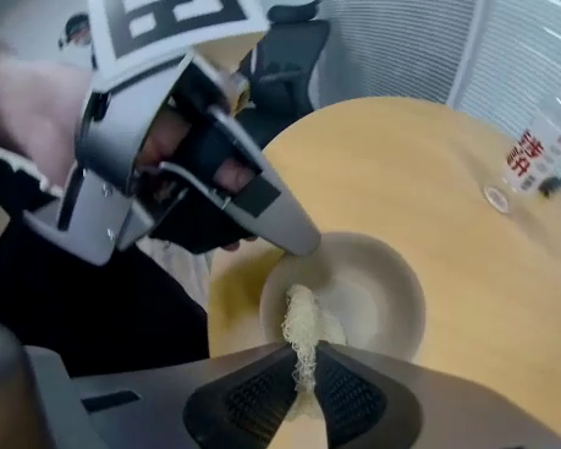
Q: Tell me the distance between pixel <472, 280> and the bowl at <379, 299>. [centimetres] Return JSON.
A: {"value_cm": 13.5}
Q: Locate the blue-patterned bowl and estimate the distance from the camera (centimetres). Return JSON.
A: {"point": null, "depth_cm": null}
